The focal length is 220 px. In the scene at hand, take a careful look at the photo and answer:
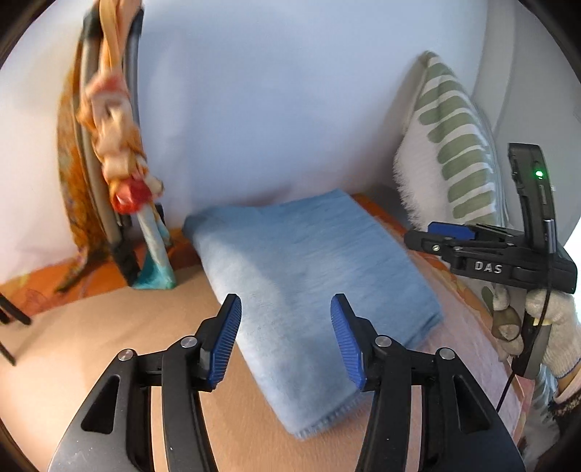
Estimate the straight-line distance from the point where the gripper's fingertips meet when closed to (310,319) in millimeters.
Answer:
71

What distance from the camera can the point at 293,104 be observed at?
288 mm

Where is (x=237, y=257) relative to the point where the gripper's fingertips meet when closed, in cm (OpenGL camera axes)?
(-5.0, 2.1, -9.3)

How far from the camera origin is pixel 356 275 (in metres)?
0.233

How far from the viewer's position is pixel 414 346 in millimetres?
196

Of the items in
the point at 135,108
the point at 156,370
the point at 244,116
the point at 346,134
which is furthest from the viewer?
the point at 346,134

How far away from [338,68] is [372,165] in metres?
0.230

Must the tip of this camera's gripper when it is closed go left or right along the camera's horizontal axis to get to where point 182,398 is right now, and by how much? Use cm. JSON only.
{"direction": "left", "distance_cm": 3.0}

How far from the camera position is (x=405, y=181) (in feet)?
1.400

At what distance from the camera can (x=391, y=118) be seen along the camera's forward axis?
0.388m

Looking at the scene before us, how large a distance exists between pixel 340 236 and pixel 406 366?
0.215 meters

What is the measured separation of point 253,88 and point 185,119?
99 millimetres

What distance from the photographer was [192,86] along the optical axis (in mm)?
207

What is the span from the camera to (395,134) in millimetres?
421

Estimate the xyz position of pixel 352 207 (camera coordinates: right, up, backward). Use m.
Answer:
(0.097, 0.053, -0.318)

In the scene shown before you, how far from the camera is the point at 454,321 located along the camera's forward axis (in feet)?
0.873

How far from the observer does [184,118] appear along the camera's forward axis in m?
0.228

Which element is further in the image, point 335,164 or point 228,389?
point 335,164

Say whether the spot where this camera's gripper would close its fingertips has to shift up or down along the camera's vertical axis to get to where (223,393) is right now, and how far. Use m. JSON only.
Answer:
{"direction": "down", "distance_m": 0.126}

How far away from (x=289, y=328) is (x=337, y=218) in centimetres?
16.8

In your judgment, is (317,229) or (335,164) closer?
(317,229)

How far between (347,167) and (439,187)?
0.203m

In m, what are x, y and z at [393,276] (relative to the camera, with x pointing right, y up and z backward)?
(0.126, -0.039, -0.241)

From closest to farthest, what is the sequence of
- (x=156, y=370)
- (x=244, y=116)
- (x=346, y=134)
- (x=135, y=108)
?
1. (x=156, y=370)
2. (x=135, y=108)
3. (x=244, y=116)
4. (x=346, y=134)

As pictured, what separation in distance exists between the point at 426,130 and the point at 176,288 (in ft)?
1.722

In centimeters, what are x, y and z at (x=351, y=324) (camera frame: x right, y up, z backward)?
(2.8, -3.6, -9.1)

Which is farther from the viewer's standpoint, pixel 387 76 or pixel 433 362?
pixel 387 76
